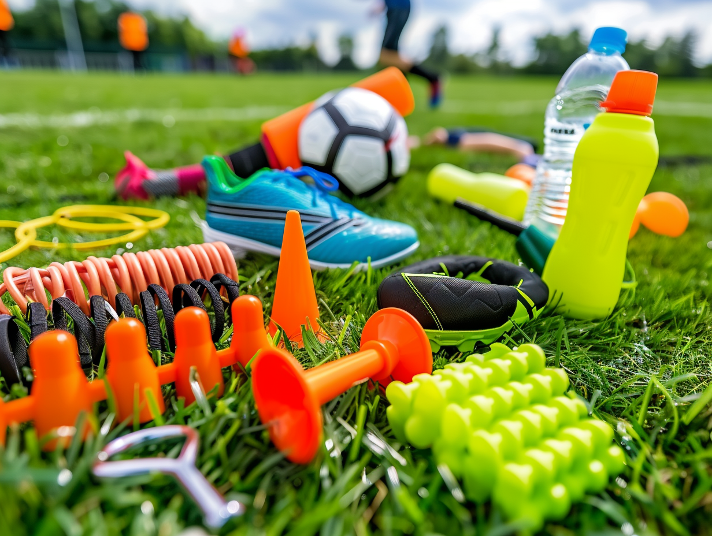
The image puts the lime green sports bottle @ x=604, y=201 at a depth of 21.2 in.
The surface at x=414, y=414 sits 15.4 in from the camera.
Between the surface at x=414, y=414 and the blue soccer cleat @ x=315, y=207, the distance is 13.3 in.
The depth of the orange traffic cone @ x=293, y=284 is 20.9 in.
Relative to the camera, the blue soccer cleat sits at a depth of 26.4 in.
Measured from the camera, the closer of the surface at x=415, y=338 and the clear plastic water bottle @ x=571, y=125 is the surface at x=415, y=338.
Relative to the camera, the surface at x=269, y=237 sits at a depth of 26.1 in.
The distance between the lens and the surface at x=223, y=215 is 27.0 in.
